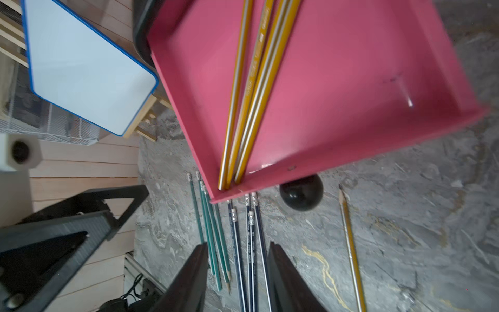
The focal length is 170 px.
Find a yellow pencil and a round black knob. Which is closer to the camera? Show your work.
Yellow pencil: at (243, 106), depth ≈ 15.5 cm
Round black knob: at (300, 192), depth ≈ 12.2 cm
Comparison: 12.2 < 15.5
Answer: round black knob
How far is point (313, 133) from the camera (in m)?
0.134
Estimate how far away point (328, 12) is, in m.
0.112
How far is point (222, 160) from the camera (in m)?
0.177
